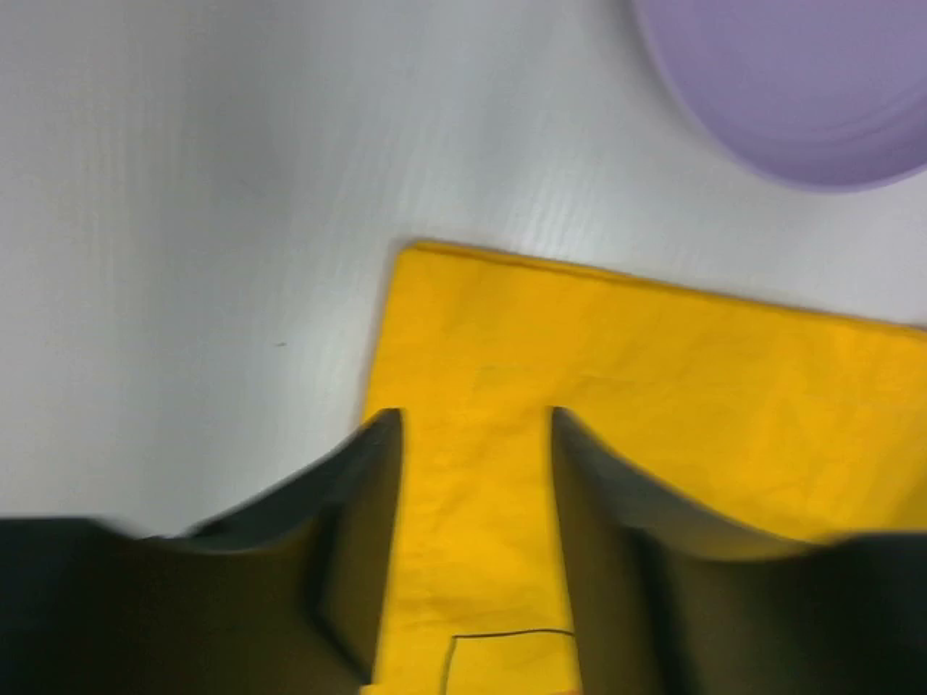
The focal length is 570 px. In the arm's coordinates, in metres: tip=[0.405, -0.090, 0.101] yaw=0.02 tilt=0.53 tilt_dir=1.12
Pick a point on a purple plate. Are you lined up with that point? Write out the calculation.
Purple plate: at (808, 87)
Going straight down, the gripper lands at: (424, 319)
Error right in the picture ≈ 0.152 m
Error up in the picture ≈ 0.083 m
Picture right, in the arm's axes = (cos(yaw), sin(yaw)) = (cos(0.02), sin(0.02)) = (1.000, 0.020)
Picture up, in the arm's axes = (-sin(yaw), cos(yaw)) = (-0.020, 1.000)
Move = error right × picture right + error up × picture up = 0.152 × (1.000, 0.020) + 0.083 × (-0.020, 1.000) = (0.150, 0.086) m
Goal = tip + move = (0.405, -0.090) + (0.150, 0.086) = (0.555, -0.004) m
Distance to move = √(0.150² + 0.086²) = 0.173 m
Lined up (within 0.02 m)? 0.173 ≥ 0.02, so no
